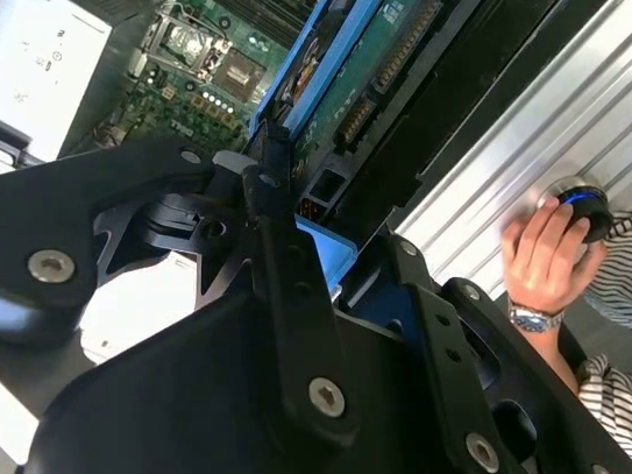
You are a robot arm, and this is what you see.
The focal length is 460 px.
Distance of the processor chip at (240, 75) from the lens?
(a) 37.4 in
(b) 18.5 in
(b)

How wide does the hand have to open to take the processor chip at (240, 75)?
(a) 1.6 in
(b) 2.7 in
(a)

